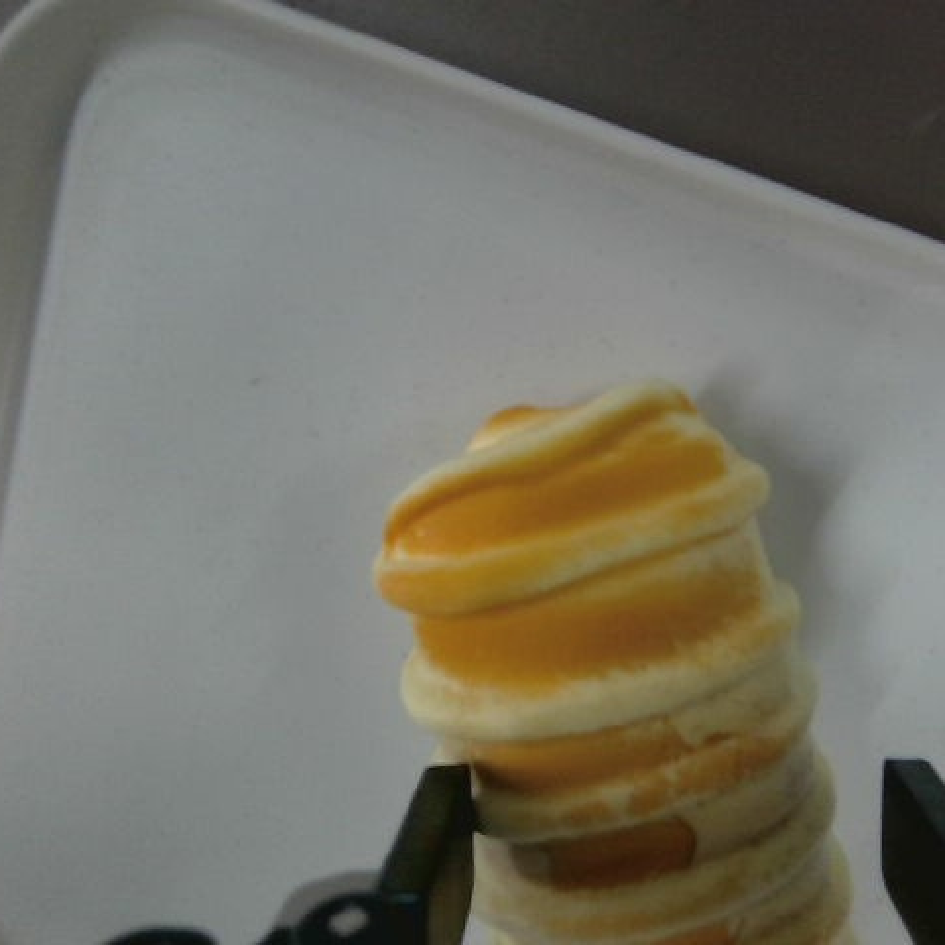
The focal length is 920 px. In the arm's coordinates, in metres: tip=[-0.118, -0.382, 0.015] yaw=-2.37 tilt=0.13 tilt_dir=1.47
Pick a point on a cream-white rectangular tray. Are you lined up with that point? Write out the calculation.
Cream-white rectangular tray: pixel (280, 247)
Spot straight below the gripper: (673, 802)
Offset right in the image: about -0.069 m
Offset up in the image: about 0.097 m
Image right, in the arm's axes = (cos(yaw), sin(yaw)) = (cos(-2.37), sin(-2.37)) = (-0.717, -0.697)
Image up, in the arm's axes = (-sin(yaw), cos(yaw)) = (0.697, -0.717)
Move = offset right * image right + offset up * image up = -0.069 * (-0.717, -0.697) + 0.097 * (0.697, -0.717) = (0.117, -0.021) m
Goal = tip + move = (-0.118, -0.382) + (0.117, -0.021) = (-0.001, -0.403) m
Length of the move = sqrt(0.117^2 + (-0.021)^2) = 0.119 m
Lined up (within 0.02 m)? 0.119 >= 0.02, so no
